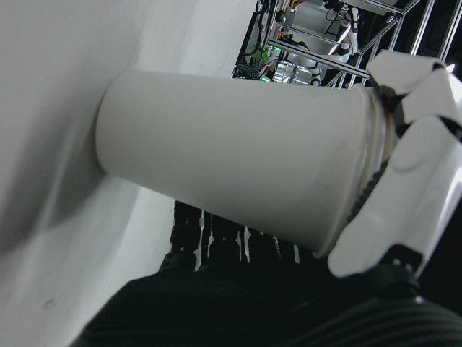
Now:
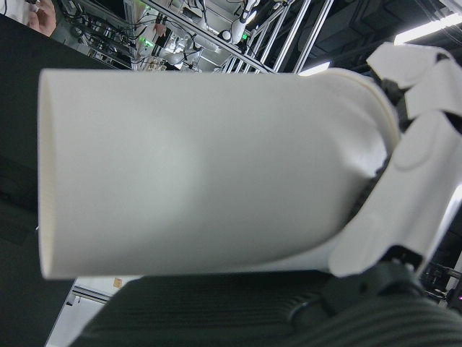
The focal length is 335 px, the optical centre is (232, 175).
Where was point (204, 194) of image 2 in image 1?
out of view
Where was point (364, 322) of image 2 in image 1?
on the gripper
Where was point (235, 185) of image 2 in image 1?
out of view
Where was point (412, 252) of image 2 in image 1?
on the gripper
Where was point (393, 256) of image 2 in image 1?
on the gripper
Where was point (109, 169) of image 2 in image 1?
out of view
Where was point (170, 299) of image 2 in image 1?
on the gripper
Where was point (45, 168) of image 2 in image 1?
out of view
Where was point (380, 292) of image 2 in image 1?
on the gripper
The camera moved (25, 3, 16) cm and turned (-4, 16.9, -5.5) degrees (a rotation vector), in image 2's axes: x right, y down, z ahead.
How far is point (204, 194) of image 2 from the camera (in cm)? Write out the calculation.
Match in image 1: out of view, so can't triangulate
Estimated depth ≈ 8.9 cm
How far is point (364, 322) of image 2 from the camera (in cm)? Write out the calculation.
Match in image 1: it moves with the camera, so can't triangulate
Estimated depth ≈ 6.4 cm
